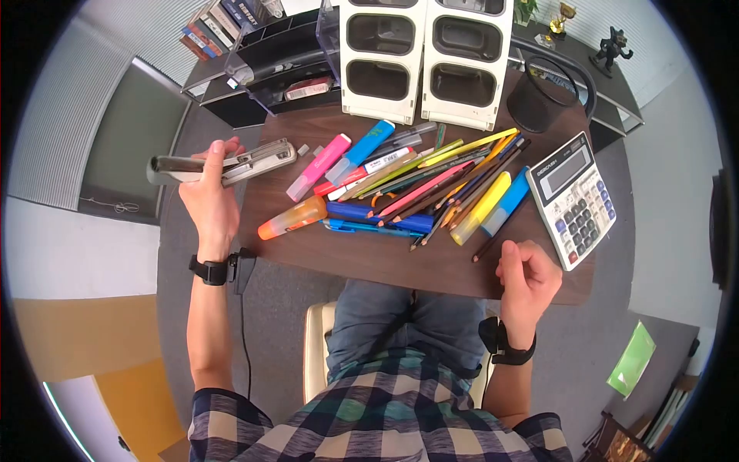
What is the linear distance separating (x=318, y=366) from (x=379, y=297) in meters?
0.31

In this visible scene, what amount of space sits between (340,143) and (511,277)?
0.28 m

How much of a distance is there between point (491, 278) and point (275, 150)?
34.6 centimetres

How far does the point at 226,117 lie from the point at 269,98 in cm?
111.9

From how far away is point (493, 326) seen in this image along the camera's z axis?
276 mm

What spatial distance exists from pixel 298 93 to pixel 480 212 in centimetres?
30.2

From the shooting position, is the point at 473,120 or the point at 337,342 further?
the point at 337,342

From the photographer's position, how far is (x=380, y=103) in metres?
0.29

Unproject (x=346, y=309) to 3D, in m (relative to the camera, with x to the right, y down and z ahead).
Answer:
(-0.049, 0.177, 0.507)

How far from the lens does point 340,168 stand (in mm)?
295

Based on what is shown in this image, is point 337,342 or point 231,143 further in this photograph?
point 337,342

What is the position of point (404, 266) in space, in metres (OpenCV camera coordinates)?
(0.046, 0.046, 0.300)

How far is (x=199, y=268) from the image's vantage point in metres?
0.26

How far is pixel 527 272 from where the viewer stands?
0.711 ft

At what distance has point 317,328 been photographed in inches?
23.74

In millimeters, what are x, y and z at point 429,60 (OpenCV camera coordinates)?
(75, -209, 229)

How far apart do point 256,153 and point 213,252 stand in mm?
152

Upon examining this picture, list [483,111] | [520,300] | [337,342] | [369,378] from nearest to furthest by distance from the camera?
[520,300]
[483,111]
[369,378]
[337,342]

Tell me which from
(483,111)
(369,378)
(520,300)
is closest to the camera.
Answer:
(520,300)

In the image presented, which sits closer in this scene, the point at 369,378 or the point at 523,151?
the point at 523,151

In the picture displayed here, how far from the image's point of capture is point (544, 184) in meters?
0.25

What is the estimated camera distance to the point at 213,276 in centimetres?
26.4

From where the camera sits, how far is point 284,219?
304 mm
